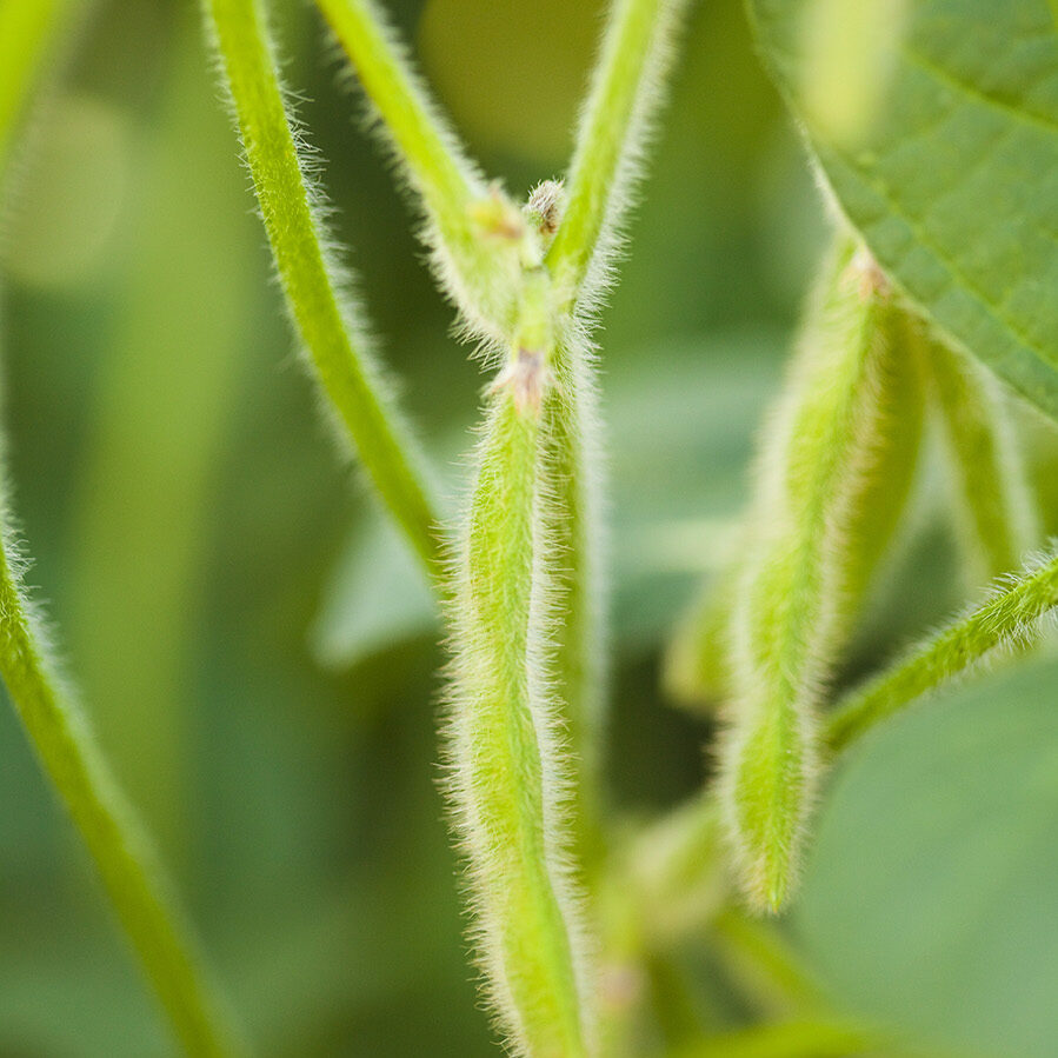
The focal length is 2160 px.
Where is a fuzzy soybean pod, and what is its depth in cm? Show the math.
Position in the image: (512, 732)
Endpoints: (524, 332), (536, 1056)
Size in the image = sqrt((536 - 524)^2 + (1056 - 332)^2) = 724 px
Physical size ≈ 4.5 cm
Distance = focal length * physical size / size in the image = 2160 * 4.5 / 724 = 13.4 cm
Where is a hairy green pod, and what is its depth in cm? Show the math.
Position in the image: (800, 569)
Endpoints: (749, 898), (852, 244)
Size in the image = sqrt((852 - 749)^2 + (898 - 244)^2) = 662 px
Physical size ≈ 4.6 cm
Distance = focal length * physical size / size in the image = 2160 * 4.6 / 662 = 15.0 cm
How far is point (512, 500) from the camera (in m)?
0.131
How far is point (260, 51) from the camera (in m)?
0.134
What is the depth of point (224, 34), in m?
0.134
